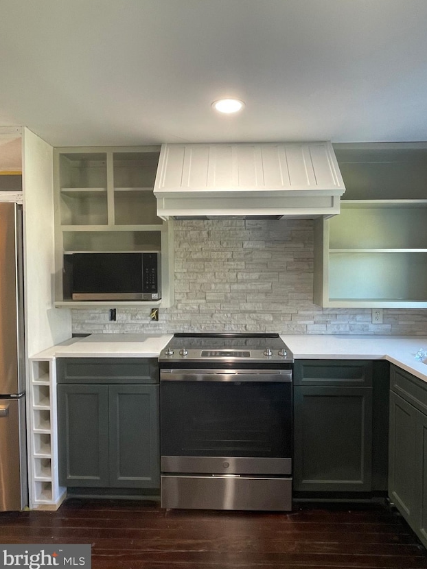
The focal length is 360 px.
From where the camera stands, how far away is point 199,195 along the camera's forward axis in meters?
2.17

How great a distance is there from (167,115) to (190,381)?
59.9 inches

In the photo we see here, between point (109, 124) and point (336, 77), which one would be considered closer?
point (336, 77)

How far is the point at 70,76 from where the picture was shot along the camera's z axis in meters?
1.56

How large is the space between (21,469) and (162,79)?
227 centimetres

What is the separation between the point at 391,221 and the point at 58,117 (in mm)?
2348

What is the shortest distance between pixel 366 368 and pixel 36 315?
2.05 metres

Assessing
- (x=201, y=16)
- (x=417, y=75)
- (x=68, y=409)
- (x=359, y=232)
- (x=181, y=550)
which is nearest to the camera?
(x=201, y=16)

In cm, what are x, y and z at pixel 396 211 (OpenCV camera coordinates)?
(137, -55, 266)

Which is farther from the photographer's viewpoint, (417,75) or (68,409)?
(68,409)

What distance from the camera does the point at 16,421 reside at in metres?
2.12

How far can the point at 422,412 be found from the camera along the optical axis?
1.74 m

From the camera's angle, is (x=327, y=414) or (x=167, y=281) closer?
(x=327, y=414)

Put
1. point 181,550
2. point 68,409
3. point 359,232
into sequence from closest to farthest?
point 181,550 < point 68,409 < point 359,232

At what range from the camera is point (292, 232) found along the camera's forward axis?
2690mm

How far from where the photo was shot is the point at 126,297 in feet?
7.72

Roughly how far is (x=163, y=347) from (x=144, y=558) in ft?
3.58

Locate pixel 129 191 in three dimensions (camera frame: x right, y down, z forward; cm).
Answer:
(-62, -69, 264)

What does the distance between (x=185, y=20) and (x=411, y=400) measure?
1974 millimetres

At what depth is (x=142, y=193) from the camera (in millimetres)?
2665

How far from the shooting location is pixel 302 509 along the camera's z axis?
215 centimetres

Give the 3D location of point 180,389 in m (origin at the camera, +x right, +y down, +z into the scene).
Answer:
(-0.20, 0.63, 2.16)

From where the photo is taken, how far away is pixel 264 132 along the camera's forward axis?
218cm
